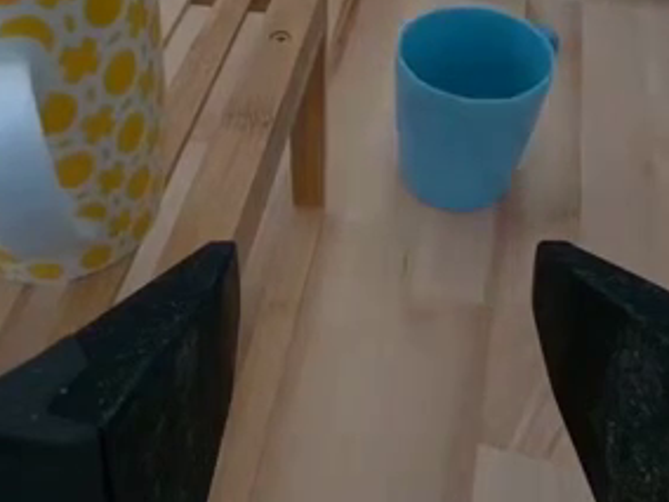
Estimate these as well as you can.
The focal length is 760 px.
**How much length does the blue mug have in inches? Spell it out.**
five inches

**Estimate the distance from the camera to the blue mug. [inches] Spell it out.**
nineteen inches

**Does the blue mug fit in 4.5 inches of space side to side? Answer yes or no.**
yes

